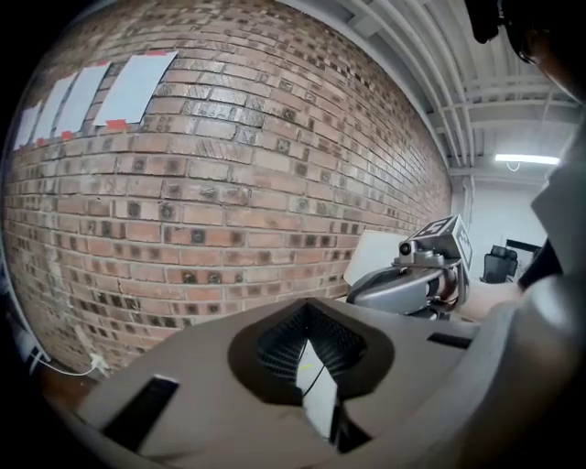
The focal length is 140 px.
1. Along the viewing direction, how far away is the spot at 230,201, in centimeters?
35.5 cm
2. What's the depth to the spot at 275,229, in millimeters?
431 mm
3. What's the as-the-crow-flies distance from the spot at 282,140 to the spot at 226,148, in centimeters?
17.2 cm
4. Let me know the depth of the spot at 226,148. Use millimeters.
322 mm
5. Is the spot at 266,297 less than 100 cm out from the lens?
Yep
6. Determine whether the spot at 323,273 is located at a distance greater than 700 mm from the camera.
Nope
